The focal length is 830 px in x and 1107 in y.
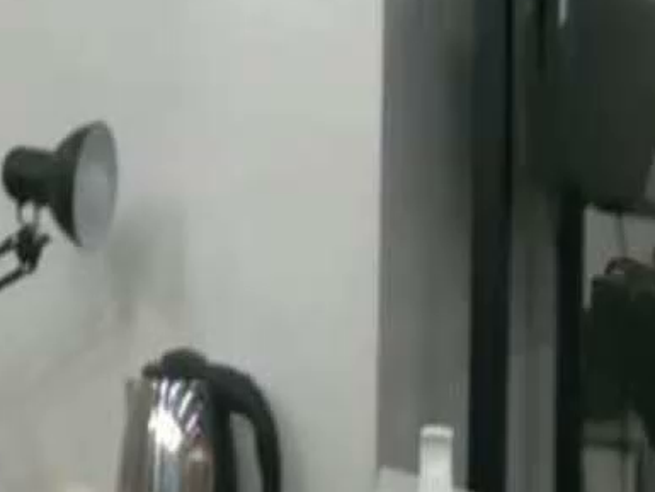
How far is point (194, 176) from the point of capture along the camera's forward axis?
1.114 meters

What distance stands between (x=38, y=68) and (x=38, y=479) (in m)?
0.482

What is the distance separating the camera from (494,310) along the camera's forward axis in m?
1.055

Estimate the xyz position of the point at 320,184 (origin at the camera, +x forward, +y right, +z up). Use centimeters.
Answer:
(103.5, -1.2, 5.8)

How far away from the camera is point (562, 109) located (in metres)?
0.862

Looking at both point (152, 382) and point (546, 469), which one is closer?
point (152, 382)

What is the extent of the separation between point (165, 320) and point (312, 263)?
9.25 inches

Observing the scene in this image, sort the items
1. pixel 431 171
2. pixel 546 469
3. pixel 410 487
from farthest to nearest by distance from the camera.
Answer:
pixel 546 469, pixel 431 171, pixel 410 487

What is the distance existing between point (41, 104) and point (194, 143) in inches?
11.81

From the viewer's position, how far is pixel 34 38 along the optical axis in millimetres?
1247

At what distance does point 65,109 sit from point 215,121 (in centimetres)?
27.8

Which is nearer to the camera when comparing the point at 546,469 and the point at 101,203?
the point at 101,203

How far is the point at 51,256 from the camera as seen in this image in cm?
123.0

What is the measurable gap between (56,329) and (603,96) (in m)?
0.791

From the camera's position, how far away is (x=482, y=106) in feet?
3.495

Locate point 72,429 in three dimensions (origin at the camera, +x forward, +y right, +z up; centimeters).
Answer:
(121.0, -38.6, -20.9)

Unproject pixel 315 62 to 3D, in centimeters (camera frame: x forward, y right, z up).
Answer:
(103.8, -1.8, 17.3)

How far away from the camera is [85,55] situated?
120.2cm

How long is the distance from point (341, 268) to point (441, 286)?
17.9 centimetres

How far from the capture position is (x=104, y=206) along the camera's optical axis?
1.013 metres

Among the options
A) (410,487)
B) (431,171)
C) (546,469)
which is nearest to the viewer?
(410,487)

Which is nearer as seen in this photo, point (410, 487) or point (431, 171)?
point (410, 487)

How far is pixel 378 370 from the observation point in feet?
3.289
